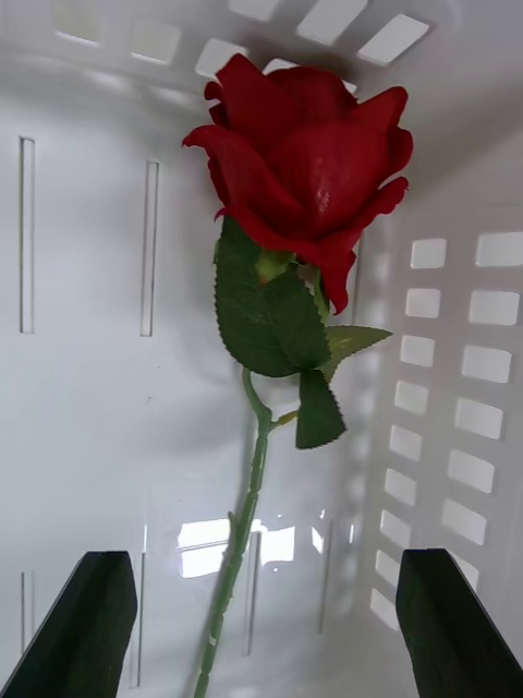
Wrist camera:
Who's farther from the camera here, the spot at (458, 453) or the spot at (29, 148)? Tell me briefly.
I think the spot at (458, 453).
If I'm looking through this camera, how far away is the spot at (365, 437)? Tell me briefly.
Depth: 9.8 inches.
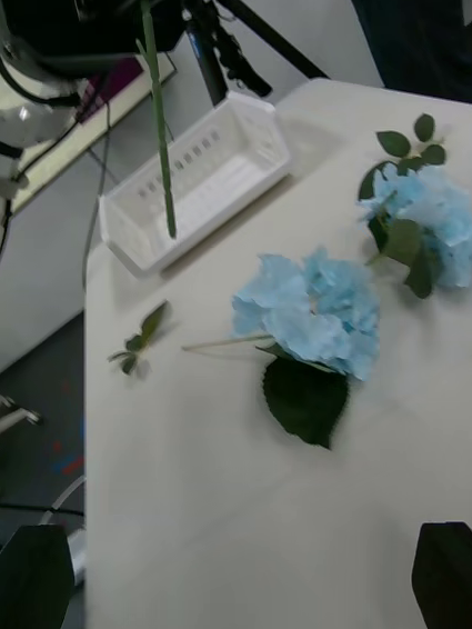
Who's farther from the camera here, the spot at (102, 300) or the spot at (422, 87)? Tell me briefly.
I think the spot at (422, 87).
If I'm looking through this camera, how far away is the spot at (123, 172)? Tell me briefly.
Depth: 91.0 inches.
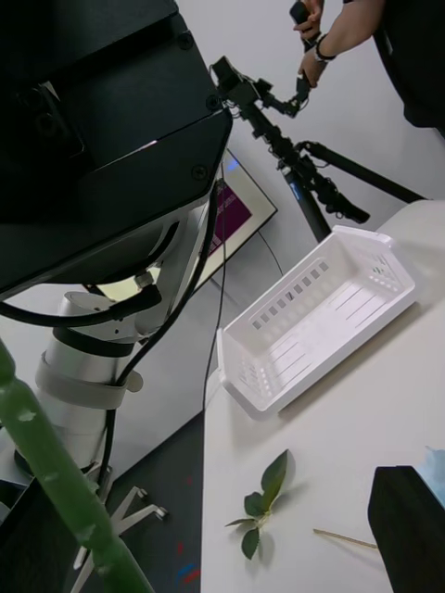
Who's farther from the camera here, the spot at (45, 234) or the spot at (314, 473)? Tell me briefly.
I think the spot at (314, 473).
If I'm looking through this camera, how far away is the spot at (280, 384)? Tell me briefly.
Depth: 27.3 inches.
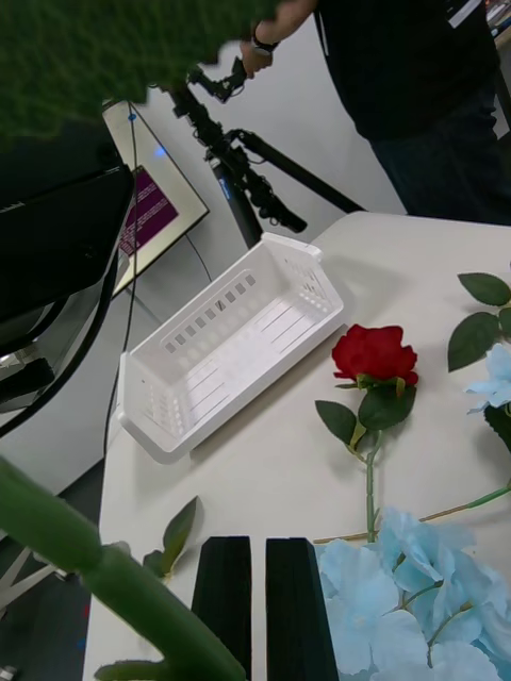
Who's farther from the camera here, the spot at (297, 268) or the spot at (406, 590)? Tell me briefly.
I think the spot at (297, 268).
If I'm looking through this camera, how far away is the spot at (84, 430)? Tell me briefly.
Depth: 98.2 inches.
